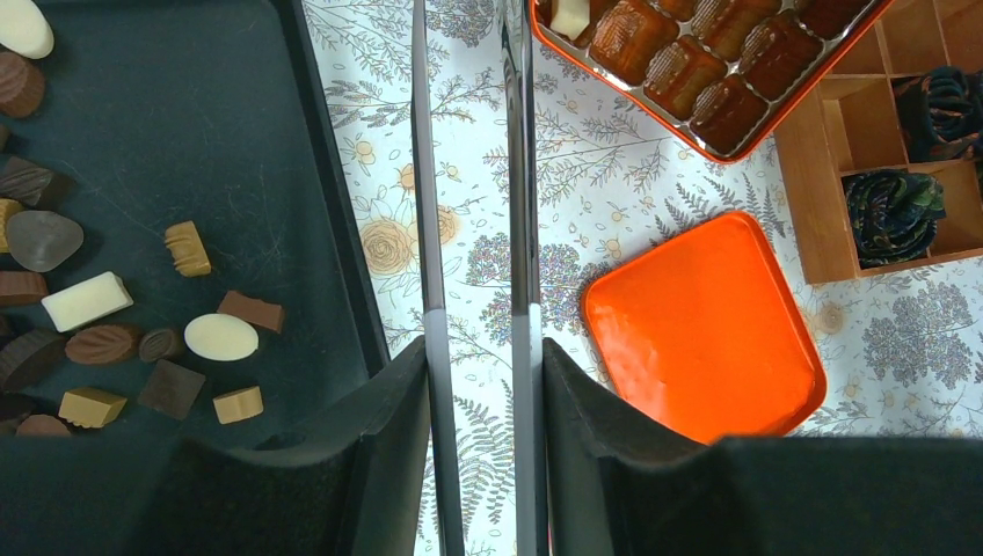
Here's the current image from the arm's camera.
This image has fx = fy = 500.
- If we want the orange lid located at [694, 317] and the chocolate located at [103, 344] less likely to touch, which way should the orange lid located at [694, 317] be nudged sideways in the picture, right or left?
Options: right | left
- right
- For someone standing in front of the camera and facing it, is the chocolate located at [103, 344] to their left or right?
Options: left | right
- right
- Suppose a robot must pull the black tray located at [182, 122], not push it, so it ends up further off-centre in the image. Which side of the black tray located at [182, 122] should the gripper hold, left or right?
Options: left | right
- left
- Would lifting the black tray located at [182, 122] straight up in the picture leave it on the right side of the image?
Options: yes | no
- no
